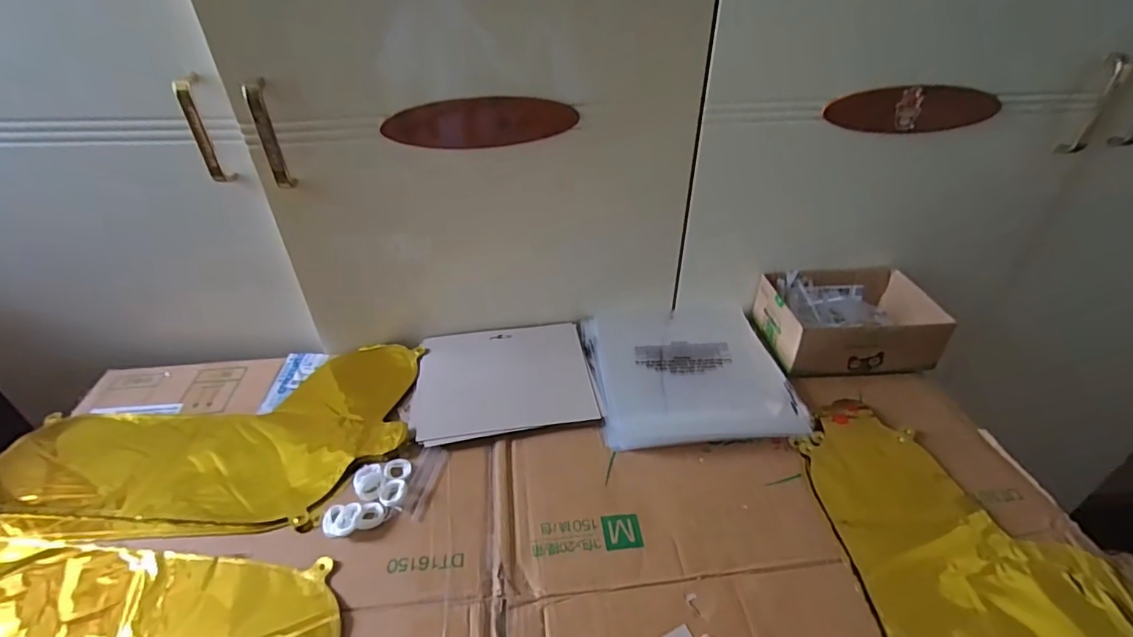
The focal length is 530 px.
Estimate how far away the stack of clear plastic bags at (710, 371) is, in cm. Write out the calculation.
Opposite edges: (603, 429), (809, 411)
Actual size ≈ 24.4 cm
Size in the image = sqrt((809 - 603)^2 + (429 - 411)^2) = 207 px
Distance from the camera = focal length * actual size / size in the image = 530 * 24.4 / 207 = 62.5 cm
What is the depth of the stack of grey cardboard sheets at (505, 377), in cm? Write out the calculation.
Opposite edges: (410, 402), (589, 372)
Actual size ≈ 21.3 cm
Size in the image = sqrt((589 - 410)^2 + (402 - 372)^2) = 181 px
Distance from the camera = focal length * actual size / size in the image = 530 * 21.3 / 181 = 62.4 cm
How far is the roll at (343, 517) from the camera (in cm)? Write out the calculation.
Opposite edges: (321, 521), (356, 521)
Actual size ≈ 3.1 cm
Size in the image = 356 - 321 = 35 px
Distance from the camera = focal length * actual size / size in the image = 530 * 3.1 / 35 = 46.9 cm
